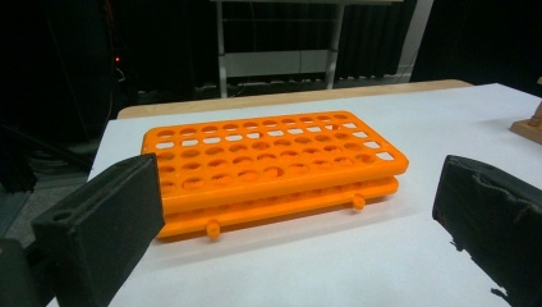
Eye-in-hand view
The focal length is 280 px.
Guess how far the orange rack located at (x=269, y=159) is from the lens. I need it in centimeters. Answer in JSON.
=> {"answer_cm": 26.1}
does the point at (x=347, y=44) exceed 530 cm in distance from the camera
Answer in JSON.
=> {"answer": false}
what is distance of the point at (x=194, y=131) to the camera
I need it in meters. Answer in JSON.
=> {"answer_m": 0.301}
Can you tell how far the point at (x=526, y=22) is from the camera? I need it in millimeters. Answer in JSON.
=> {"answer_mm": 1002}
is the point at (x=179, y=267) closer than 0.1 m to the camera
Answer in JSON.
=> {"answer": false}
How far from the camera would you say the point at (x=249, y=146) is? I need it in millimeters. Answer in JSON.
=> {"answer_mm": 274}
